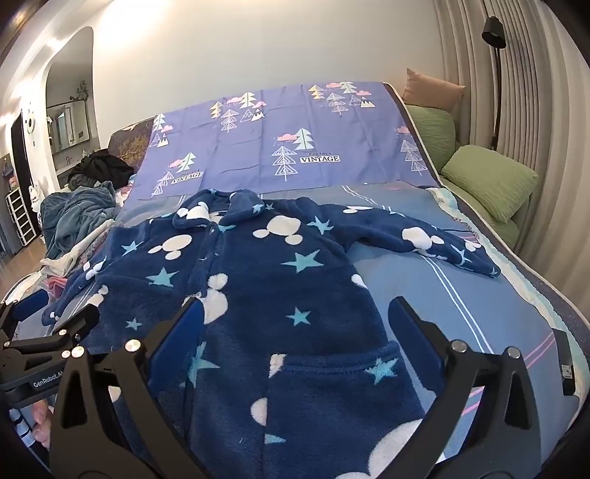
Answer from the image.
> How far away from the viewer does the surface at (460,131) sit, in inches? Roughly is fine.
Approx. 41 in
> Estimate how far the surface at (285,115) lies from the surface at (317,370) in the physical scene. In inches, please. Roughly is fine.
Approx. 45 in
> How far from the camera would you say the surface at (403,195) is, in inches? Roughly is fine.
Approx. 24 in
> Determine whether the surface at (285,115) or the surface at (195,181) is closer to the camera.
The surface at (195,181)
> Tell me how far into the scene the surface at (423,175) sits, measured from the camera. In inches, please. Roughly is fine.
Approx. 34 in
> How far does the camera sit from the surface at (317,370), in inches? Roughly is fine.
Approx. 6 in
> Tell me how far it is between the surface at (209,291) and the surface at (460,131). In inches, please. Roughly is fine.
Approx. 62 in
